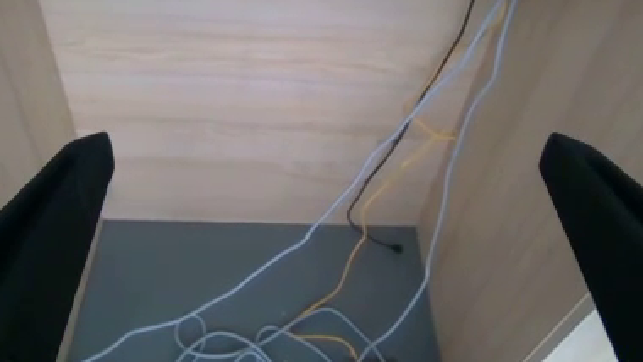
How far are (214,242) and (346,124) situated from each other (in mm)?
412

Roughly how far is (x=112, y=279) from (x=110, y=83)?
0.432 meters

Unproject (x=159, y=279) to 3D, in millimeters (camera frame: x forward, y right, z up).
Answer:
(1197, -338, -209)

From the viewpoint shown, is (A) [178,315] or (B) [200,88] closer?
(B) [200,88]

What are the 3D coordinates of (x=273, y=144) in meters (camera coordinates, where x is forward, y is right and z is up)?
(1.123, -0.093, 0.070)

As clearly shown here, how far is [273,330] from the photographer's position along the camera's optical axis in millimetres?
1157

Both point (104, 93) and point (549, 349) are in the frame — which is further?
point (104, 93)

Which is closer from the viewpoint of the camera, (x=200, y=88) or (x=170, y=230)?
(x=200, y=88)

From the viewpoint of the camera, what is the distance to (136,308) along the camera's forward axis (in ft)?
3.791

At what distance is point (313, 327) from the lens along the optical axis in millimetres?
1171

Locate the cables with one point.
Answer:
(254, 347)

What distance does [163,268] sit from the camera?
1215 mm

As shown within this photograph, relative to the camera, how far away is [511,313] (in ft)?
2.896

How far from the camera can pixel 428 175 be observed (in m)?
1.211

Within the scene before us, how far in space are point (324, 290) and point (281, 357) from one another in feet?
0.555

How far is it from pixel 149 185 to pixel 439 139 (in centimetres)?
59.9

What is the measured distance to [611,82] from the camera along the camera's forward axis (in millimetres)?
665

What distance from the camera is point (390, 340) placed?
1.172 metres
